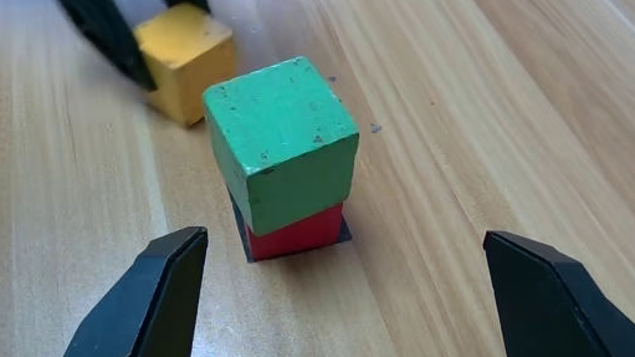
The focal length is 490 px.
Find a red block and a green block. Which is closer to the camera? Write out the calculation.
Red block: at (293, 236), depth: about 20.9 cm
Green block: at (281, 142), depth: about 15.4 cm
Depths: 15.4 < 20.9
Closer to the camera: green block
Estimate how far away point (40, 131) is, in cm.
25.5
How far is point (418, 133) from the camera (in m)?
0.261
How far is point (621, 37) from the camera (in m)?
0.304
